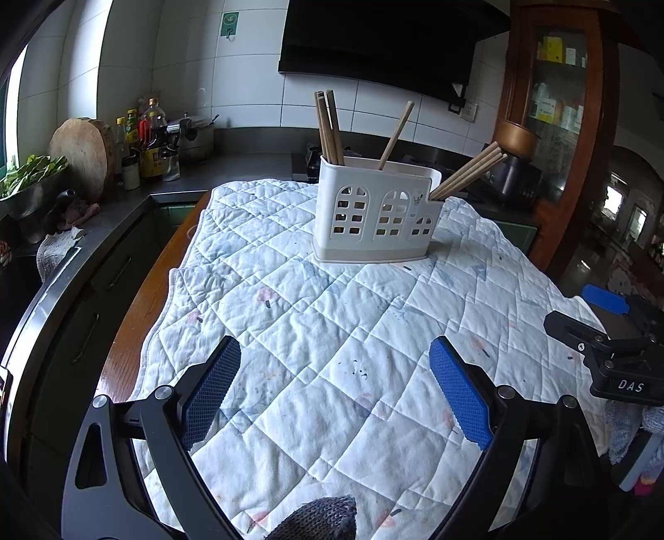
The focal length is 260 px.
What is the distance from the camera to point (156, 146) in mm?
618

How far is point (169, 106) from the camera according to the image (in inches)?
32.06

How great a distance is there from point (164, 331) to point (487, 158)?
1.508 feet

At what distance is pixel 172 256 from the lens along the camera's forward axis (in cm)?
35.2

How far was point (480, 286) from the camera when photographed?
1.232ft

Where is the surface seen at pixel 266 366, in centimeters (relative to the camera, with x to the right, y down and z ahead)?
(-6.6, 9.3, 22.7)

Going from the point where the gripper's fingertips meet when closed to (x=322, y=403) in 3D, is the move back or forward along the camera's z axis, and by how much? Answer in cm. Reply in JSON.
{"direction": "forward", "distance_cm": 7.2}

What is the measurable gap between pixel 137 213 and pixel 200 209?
0.782 ft

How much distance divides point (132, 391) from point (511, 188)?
1.27 m

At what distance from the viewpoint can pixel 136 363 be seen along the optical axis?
0.658 feet

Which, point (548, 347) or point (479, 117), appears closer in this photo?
point (548, 347)

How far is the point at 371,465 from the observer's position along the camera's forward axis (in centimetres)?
15.9

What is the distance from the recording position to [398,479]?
148 mm

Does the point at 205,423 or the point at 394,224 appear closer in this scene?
the point at 205,423

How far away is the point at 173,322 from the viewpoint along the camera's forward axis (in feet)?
0.81

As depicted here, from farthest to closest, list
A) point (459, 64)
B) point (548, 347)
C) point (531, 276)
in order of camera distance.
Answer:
point (459, 64) > point (531, 276) > point (548, 347)

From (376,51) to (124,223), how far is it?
1108 mm

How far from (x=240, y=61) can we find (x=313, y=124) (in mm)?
466

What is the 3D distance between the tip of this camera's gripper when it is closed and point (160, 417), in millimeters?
93

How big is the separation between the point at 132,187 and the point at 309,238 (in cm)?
67.9

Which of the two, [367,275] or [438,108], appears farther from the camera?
[438,108]

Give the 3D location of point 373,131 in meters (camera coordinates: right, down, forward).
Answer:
(0.183, -0.652, 1.092)

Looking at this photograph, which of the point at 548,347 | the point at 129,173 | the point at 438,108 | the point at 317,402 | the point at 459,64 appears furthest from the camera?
the point at 438,108

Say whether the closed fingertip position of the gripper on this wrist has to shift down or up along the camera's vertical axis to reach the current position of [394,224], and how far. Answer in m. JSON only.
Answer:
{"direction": "up", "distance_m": 0.099}

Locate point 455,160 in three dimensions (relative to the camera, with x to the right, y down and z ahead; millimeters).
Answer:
(662, -594, 1203)

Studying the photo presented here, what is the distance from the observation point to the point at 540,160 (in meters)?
0.92

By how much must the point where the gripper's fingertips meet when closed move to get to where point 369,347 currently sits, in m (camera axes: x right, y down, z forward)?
(0.036, 0.048, 0.128)
